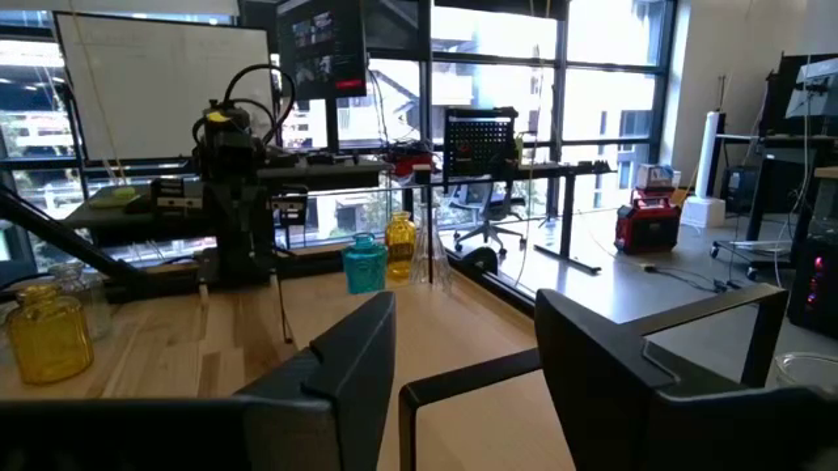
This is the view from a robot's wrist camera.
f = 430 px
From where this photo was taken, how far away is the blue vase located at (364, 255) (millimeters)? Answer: approx. 635 millimeters
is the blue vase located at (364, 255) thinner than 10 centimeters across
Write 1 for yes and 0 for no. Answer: 1
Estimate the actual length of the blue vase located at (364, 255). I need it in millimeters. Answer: approx. 95 millimeters
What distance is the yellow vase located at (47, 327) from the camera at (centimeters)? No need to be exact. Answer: approx. 43 centimeters
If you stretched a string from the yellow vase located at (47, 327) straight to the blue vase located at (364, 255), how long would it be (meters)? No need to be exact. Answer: approx. 0.37 meters
